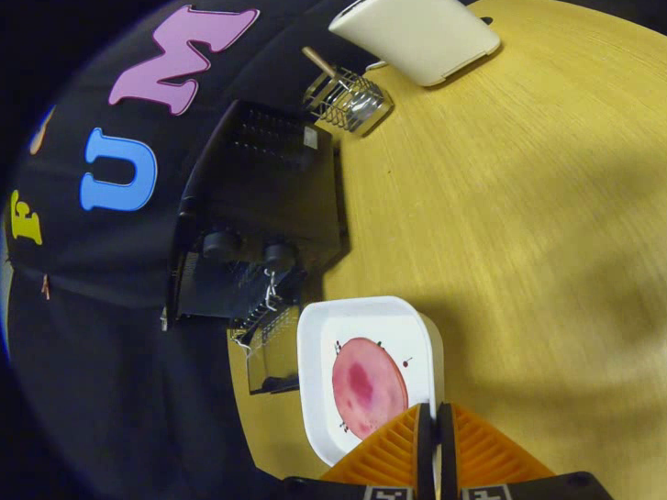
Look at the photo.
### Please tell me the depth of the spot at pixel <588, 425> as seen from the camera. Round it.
Seen from the camera, the spot at pixel <588, 425> lies at a depth of 10 centimetres.

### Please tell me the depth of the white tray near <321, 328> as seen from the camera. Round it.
Seen from the camera, the white tray near <321, 328> lies at a depth of 25 centimetres.

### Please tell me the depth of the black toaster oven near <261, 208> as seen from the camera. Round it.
Seen from the camera, the black toaster oven near <261, 208> lies at a depth of 30 centimetres.

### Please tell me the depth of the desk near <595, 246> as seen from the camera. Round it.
Seen from the camera, the desk near <595, 246> lies at a depth of 13 centimetres.

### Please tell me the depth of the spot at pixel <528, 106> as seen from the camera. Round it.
Seen from the camera, the spot at pixel <528, 106> lies at a depth of 19 centimetres.

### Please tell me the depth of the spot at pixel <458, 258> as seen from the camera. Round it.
Seen from the camera, the spot at pixel <458, 258> lies at a depth of 23 centimetres.

